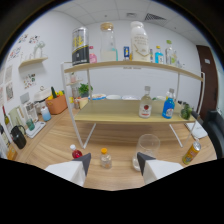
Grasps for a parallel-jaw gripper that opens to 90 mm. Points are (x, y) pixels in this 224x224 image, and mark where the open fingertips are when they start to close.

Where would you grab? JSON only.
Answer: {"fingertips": [[99, 159], [110, 152]]}

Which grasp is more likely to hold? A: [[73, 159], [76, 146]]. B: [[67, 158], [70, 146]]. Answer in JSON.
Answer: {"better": "A", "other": "slips"}

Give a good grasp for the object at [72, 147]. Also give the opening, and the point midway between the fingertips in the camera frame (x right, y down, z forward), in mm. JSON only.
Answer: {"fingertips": [[70, 154], [80, 150]], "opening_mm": 40, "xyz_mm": [-125, 137, 259]}

